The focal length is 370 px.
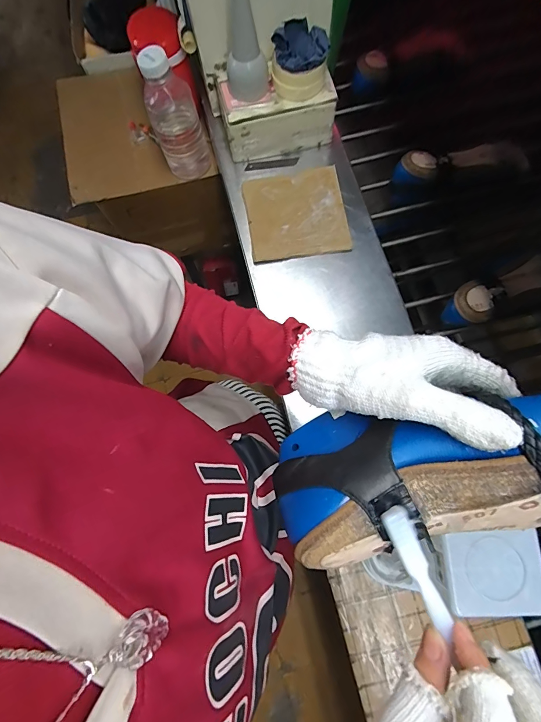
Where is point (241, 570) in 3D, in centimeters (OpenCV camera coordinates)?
(-2.0, 14.2, 24.8)

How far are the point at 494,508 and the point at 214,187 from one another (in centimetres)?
84.5

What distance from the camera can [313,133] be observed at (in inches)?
26.89

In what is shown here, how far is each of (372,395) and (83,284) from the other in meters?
0.181

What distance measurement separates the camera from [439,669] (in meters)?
0.199

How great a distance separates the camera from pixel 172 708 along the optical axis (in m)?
0.168

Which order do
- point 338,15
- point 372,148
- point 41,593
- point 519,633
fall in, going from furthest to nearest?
point 372,148, point 338,15, point 519,633, point 41,593

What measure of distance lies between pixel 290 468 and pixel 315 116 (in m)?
0.648

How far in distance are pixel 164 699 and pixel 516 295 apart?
67.8cm

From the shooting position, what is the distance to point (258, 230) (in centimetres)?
65.7

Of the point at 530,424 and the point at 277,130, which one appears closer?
the point at 530,424

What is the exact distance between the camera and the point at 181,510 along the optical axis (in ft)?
0.660

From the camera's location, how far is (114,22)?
829mm

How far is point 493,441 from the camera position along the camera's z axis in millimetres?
204

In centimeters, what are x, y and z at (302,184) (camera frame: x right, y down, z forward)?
(5.9, -32.4, 67.4)

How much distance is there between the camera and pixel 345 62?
81.5cm

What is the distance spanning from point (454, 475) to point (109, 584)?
0.621ft

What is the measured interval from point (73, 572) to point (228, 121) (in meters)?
0.694

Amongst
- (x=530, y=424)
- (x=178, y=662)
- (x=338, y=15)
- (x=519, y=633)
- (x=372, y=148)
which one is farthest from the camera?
(x=372, y=148)

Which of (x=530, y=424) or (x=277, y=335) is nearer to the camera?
(x=530, y=424)

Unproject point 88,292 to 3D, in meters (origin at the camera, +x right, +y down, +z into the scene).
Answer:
(-0.099, -0.037, 0.199)

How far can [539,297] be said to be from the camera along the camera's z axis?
0.608 m

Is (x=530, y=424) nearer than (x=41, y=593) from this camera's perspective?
No
